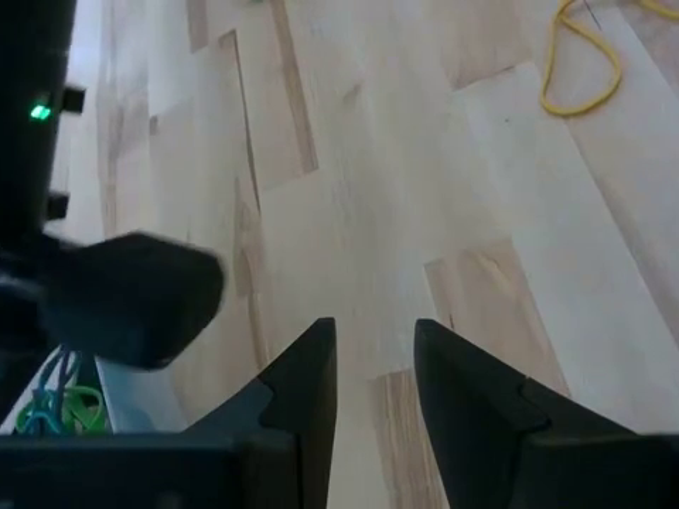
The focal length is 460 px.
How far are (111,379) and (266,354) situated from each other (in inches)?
3.48

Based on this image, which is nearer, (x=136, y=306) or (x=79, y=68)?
(x=136, y=306)

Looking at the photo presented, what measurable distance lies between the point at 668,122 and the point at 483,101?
0.09m

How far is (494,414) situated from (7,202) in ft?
0.51

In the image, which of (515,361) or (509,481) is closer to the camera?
(509,481)

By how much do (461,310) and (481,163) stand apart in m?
0.08

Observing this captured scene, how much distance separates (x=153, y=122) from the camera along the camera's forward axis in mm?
359

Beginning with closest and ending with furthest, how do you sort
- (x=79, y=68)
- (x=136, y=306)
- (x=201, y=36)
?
(x=136, y=306) → (x=201, y=36) → (x=79, y=68)

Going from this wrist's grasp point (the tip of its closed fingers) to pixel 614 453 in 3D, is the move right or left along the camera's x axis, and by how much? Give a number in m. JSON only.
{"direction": "right", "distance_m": 0.016}

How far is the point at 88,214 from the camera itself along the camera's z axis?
35.4 centimetres

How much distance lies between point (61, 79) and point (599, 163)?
0.736 ft

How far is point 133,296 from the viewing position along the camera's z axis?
127 millimetres

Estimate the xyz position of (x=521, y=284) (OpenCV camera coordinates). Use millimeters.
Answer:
(83, 14, 211)

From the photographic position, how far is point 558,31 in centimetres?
24.5

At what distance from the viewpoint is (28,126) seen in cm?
14.3

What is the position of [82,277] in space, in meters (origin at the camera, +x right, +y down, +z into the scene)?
(-0.073, 0.007, 0.129)

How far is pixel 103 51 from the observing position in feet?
1.38

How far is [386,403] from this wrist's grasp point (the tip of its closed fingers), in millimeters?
120

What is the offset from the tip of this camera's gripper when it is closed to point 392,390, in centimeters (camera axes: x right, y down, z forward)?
(1.6, 4.5, 10.9)

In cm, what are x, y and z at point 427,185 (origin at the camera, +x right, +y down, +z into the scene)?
(4.7, -3.7, 24.6)

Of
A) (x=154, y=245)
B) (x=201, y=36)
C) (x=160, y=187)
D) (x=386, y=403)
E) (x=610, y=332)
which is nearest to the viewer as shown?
(x=154, y=245)

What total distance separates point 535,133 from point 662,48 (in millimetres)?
69

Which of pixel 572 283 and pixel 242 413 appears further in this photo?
pixel 572 283

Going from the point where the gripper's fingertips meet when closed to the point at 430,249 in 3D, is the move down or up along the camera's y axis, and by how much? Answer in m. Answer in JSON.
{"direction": "up", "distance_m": 0.023}

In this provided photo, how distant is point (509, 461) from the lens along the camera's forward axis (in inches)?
2.39

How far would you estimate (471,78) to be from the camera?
0.26 metres

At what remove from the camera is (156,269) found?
13.9cm
